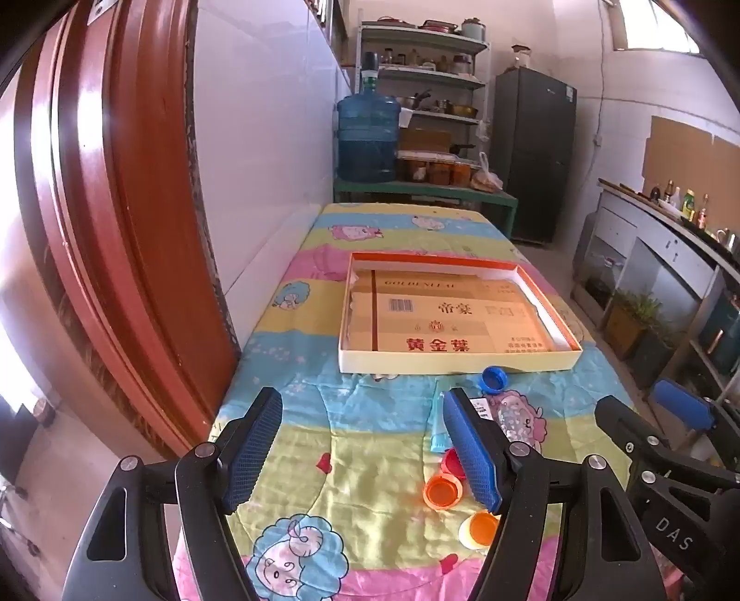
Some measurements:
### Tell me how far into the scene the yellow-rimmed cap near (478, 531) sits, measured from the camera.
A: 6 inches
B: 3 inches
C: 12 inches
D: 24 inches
A

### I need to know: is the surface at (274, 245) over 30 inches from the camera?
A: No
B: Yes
A

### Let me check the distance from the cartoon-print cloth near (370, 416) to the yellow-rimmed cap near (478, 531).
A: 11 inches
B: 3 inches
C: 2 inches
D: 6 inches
D

